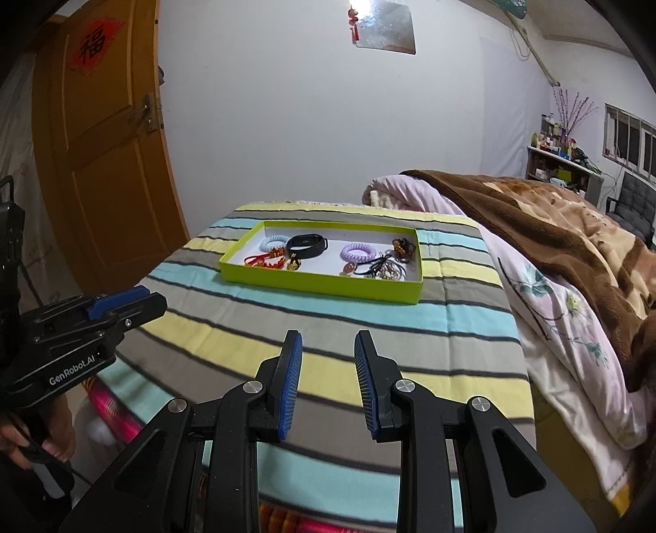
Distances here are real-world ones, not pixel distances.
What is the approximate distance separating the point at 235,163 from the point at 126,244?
75.9 cm

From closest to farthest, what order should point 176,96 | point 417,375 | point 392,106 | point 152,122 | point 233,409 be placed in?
point 233,409 → point 417,375 → point 152,122 → point 176,96 → point 392,106

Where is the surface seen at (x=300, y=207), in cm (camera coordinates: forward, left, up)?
(58.7, 6.2, 16.2)

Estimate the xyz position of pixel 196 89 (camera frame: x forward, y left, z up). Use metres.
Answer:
(0.949, 0.702, 1.003)

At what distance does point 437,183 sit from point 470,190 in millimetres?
116

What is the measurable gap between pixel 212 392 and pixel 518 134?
2.544 metres

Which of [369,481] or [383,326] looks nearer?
[369,481]

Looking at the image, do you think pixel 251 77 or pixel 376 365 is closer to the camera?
pixel 376 365

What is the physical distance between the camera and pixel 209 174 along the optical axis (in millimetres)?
1252

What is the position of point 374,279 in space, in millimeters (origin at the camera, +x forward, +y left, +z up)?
(289, -56, -5)

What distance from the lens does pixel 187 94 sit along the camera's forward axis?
95.3 cm

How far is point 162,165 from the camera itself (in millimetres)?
859

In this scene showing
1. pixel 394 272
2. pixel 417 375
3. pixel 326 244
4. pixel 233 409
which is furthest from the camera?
pixel 326 244

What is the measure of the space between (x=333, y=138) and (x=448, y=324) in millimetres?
1331

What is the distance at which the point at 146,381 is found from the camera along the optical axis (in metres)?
0.208

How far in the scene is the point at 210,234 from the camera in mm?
506

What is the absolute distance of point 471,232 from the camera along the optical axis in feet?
1.454

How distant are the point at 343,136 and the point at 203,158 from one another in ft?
2.665

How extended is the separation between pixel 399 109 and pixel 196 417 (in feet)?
5.427

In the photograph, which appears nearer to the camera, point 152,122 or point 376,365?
point 376,365

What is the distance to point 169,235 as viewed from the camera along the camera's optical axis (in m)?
1.052

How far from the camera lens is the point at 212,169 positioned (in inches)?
48.91

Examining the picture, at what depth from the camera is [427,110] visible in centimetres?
126.8
